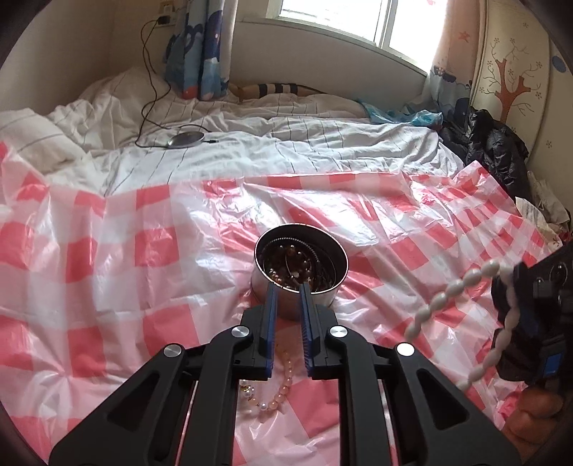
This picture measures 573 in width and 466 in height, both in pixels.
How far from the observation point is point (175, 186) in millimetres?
311

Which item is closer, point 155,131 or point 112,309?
point 112,309

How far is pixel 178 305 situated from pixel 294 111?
765 millimetres

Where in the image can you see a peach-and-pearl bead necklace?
(280, 394)

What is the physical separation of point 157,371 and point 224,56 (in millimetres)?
961

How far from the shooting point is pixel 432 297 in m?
0.25

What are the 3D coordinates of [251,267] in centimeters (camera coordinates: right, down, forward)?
(-3.9, 4.1, 25.4)

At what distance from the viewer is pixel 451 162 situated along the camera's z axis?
0.69 metres

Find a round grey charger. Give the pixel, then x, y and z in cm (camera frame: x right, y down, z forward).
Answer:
(186, 139), at (-25.3, -24.2, 49.6)

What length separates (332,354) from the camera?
6.8 cm

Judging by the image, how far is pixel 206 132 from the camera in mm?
562

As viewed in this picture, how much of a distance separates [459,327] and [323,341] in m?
0.27

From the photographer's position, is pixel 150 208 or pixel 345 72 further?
pixel 345 72

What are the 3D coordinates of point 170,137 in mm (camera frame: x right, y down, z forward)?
(-310, -259, 503)

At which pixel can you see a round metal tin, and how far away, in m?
(300, 272), 0.236 m

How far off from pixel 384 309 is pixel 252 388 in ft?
0.53

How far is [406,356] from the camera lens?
0.06 meters

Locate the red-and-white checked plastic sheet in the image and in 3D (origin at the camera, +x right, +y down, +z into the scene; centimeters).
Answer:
[107,272], at (-19.5, 4.4, 18.4)

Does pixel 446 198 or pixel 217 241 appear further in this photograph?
pixel 446 198

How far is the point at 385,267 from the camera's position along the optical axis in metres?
0.26

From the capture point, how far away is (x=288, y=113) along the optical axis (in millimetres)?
721
